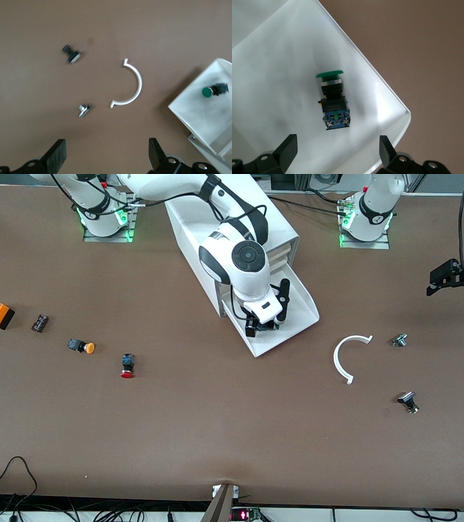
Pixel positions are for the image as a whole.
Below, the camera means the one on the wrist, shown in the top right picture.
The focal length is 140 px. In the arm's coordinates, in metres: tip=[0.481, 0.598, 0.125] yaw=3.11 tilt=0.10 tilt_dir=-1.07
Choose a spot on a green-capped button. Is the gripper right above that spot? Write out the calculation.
Green-capped button: at (333, 101)
Spot straight below the gripper: (342, 129)
Offset right in the image ≈ -0.010 m
Offset up in the image ≈ 0.041 m
Image right, in the arm's axes = (cos(yaw), sin(yaw)) = (cos(3.11), sin(3.11)) = (-1.000, 0.032)
Image up, in the arm's axes = (-sin(yaw), cos(yaw)) = (-0.032, -1.000)
Move = offset right × image right + offset up × image up = -0.010 × (-1.000, 0.032) + 0.041 × (-0.032, -1.000) = (0.009, -0.041) m
Goal = tip + move = (0.481, 0.598) + (0.009, -0.041) = (0.490, 0.557) m
Length of the move = √(0.009² + (-0.041)²) = 0.042 m
Lined up (within 0.02 m)? 0.042 ≥ 0.02, so no
